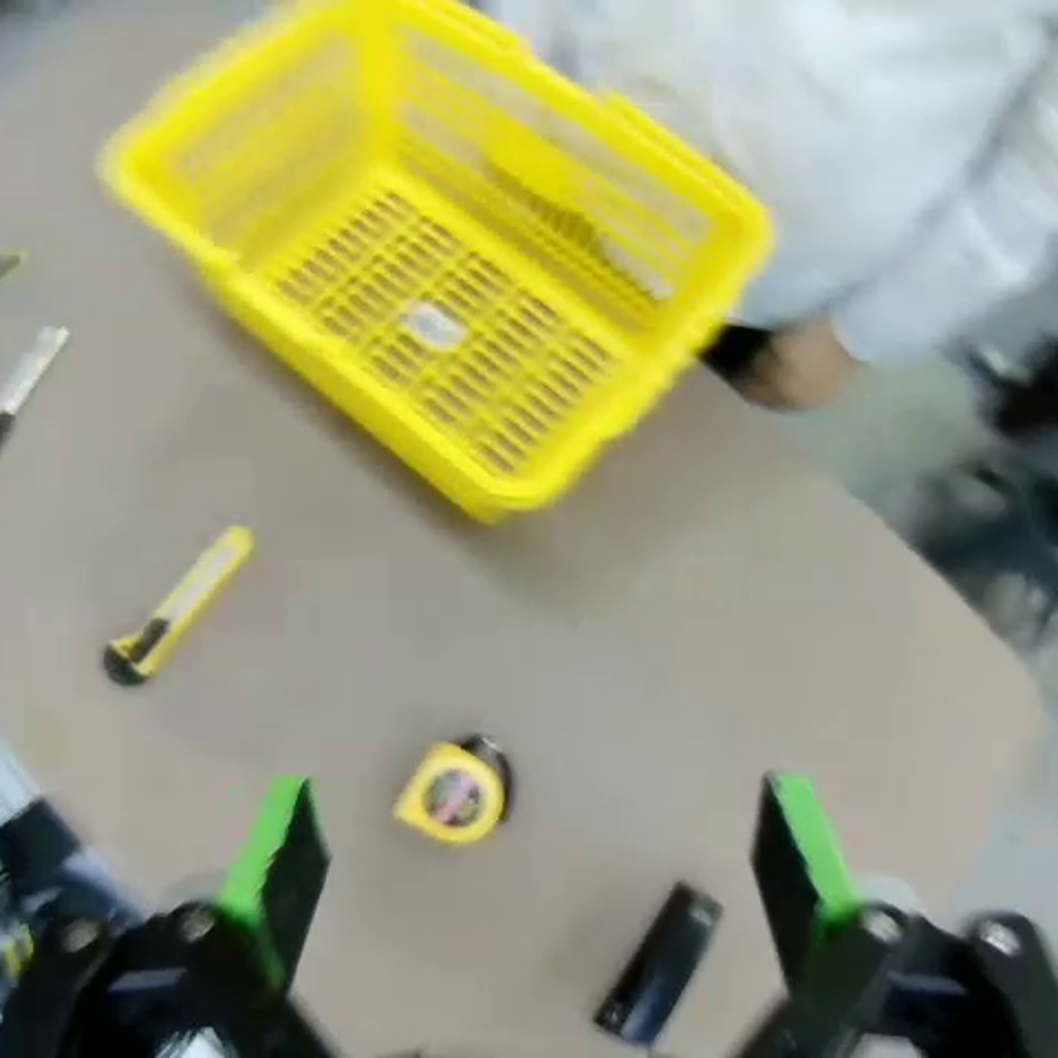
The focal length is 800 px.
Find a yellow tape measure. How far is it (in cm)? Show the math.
Pixel: (452, 790)
Opposite edges: (432, 838), (490, 742)
Apparent size = sqrt((490 - 432)^2 + (838 - 742)^2) = 112 px
Physical size ≈ 7.5 cm
Distance from the camera = focal length * physical size / apparent size = 800 * 7.5 / 112 = 53.6 cm
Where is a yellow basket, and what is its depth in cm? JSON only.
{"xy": [433, 265], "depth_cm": 61.4}
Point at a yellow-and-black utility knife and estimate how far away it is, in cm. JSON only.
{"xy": [177, 602], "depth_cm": 52.4}
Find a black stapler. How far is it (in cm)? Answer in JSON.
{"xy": [660, 964], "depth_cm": 47.1}
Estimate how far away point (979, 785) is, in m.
0.564
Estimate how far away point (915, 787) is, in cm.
55.8
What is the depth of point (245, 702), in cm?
52.2
